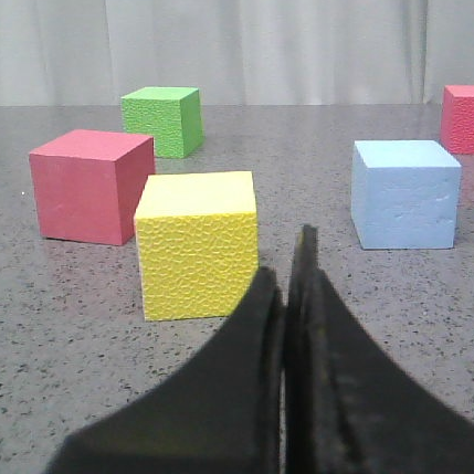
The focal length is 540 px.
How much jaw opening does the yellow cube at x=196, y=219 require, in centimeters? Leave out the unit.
5.8
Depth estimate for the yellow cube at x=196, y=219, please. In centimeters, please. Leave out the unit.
26.7
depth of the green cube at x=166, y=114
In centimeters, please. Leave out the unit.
53.0
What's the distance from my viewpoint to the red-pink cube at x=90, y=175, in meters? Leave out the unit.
0.349
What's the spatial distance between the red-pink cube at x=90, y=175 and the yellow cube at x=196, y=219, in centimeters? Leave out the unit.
11.9
